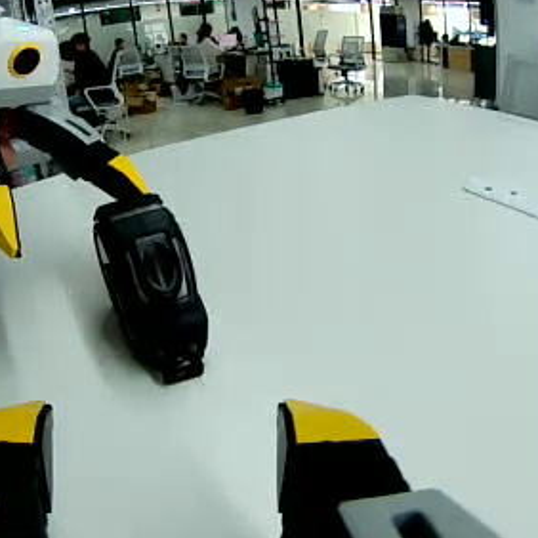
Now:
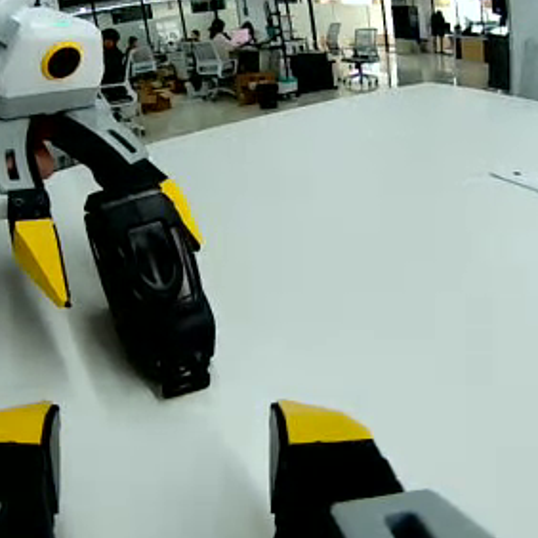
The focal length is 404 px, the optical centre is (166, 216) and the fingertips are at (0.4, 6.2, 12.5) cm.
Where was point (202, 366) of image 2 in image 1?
[197, 357]
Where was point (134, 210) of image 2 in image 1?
[140, 222]
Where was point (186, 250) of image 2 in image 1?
[184, 256]
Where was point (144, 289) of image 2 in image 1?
[149, 290]
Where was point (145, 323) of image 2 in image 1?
[150, 320]
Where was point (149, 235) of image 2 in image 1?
[156, 245]
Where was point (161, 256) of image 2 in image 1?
[164, 262]
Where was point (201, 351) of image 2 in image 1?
[196, 344]
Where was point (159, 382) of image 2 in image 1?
[160, 370]
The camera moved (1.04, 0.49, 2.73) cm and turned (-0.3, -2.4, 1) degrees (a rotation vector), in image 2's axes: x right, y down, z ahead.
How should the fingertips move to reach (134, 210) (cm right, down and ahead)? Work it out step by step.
Match in image 1: (140, 222)
Lens distortion: small
Without the rotation = (140, 222) rotated by (0.3, 2.4, -1) degrees = (157, 220)
Shift in x = 157 - 134 = 23 px
Pixels from centre = 157 - 166 = -9 px
Depth = (focal length × move right - pixels from centre × move ahead) / shift = (404 × 1.04 - (-9) × 2.73) / 23 = (420.16 - (-24.57)) / 23 = 444.73 / 23 = 19.3 cm
Right of the camera = (x - centre x) × depth / focal length = (134 - 166) × 19.3 / 404 = -1.5 cm
Down from the camera = (y - centre y) × depth / focal length = (210 - 216) × 19.3 / 404 = -0.3 cm
Offset = (right, down, depth) - fingertips = (-1.5, -0.3, 19.3) - (0.4, 6.2, 12.5) = (-1.9, -6.5, 6.8) cm
Would closing now pinch that exact spot? no
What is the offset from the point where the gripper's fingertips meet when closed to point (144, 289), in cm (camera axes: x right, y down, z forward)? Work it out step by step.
Match in image 1: (149, 290)
Lens distortion: small
Without the rotation = (149, 290) rotated by (0.3, 2.4, -1) degrees = (167, 288)
Shift in x = 167 - 144 = 23 px
Pixels from centre = 167 - 166 = 1 px
Depth = (focal length × move right - pixels from centre × move ahead) / shift = (404 × 1.04 - 1 × 2.73) / 23 = (420.16 - 2.73) / 23 = 417.43 / 23 = 18.1 cm
Right of the camera = (x - centre x) × depth / focal length = (144 - 166) × 18.1 / 404 = -1.0 cm
Down from the camera = (y - centre y) × depth / focal length = (289 - 216) × 18.1 / 404 = 3.3 cm
Offset = (right, down, depth) - fingertips = (-1.0, 3.3, 18.1) - (0.4, 6.2, 12.5) = (-1.4, -2.9, 5.6) cm
Would closing now pinch that exact spot? no
